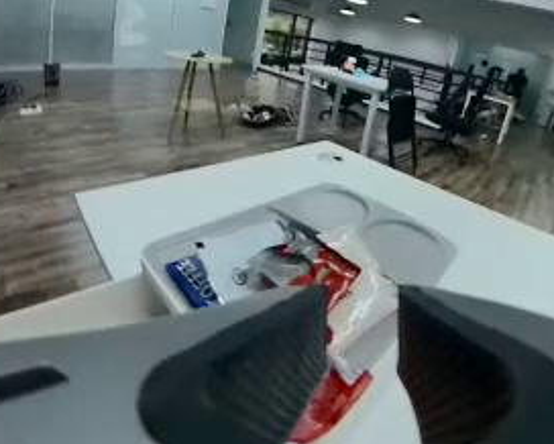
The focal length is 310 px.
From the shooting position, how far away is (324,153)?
0.724 metres

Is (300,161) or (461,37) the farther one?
(461,37)

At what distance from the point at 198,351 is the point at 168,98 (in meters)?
4.014

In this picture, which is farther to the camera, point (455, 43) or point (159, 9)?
point (159, 9)

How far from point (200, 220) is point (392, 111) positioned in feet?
6.646

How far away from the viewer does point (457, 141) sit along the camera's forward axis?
3.525 meters

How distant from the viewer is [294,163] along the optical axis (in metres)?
0.658

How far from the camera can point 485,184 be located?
245.6 cm

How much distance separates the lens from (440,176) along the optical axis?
253.0 centimetres

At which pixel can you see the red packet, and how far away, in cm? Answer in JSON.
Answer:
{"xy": [320, 400], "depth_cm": 17.5}

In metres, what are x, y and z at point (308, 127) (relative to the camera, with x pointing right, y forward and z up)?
(0.321, 3.259, 1.022)

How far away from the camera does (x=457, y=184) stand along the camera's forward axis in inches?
94.62

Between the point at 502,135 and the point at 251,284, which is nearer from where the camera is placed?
the point at 251,284

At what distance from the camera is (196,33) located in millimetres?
4874

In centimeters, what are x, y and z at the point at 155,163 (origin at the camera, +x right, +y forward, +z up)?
(-87.7, 222.0, 38.1)

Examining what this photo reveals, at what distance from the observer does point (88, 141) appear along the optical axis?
7.749 feet

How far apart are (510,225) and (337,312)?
0.483 m

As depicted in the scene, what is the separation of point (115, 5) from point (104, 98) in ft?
6.828
